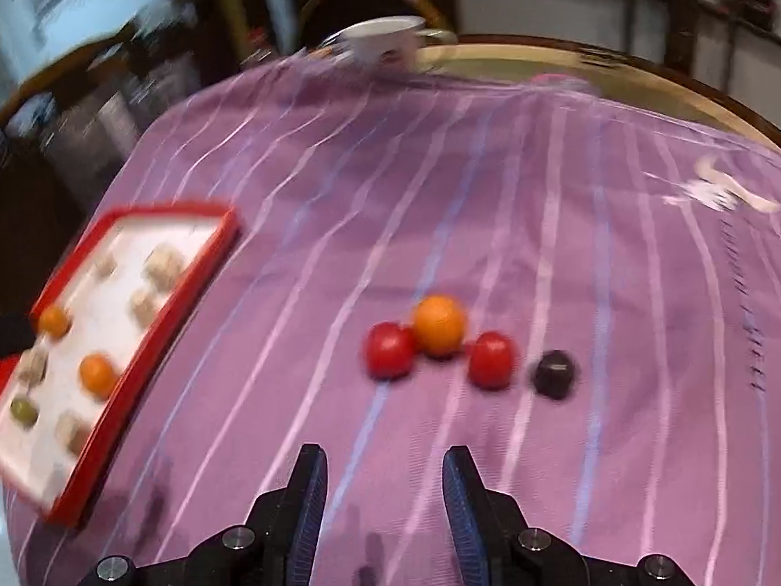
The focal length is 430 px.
Query: If the image is rotated 180 degrees, which side of the dark round fruit at pixel column 555, row 372 does the small red fruit at pixel column 389, row 344 end up on: right or left?
Result: Right
Query: A pointer held at the small red fruit at pixel column 389, row 344 should indicate the dark round fruit at pixel column 555, row 372. Which way in the image does it aim horizontally, left or right?
Result: Right
